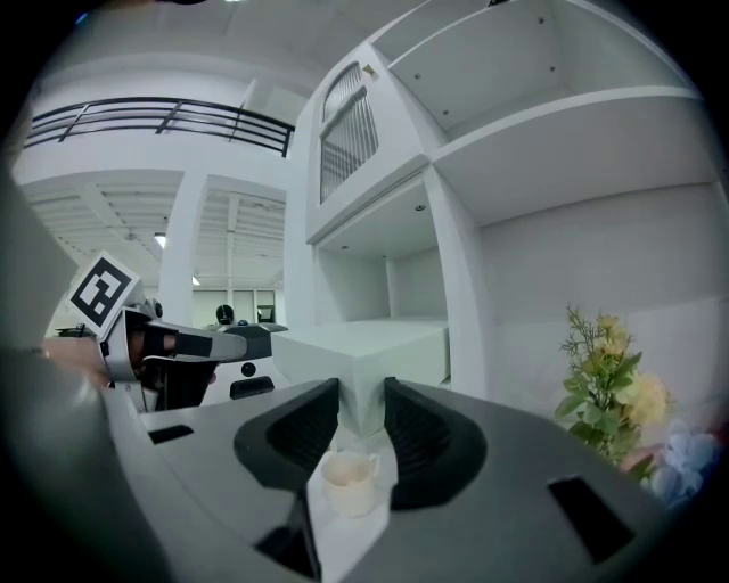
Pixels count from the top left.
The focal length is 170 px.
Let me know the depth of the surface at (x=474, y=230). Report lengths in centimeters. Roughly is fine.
26 cm.

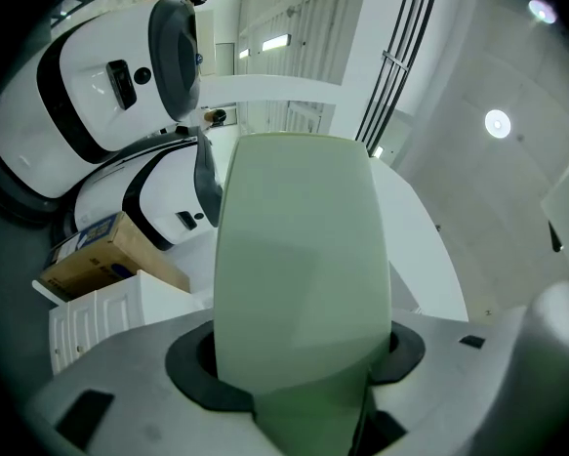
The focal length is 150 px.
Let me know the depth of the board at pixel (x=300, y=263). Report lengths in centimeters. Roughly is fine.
7 cm.

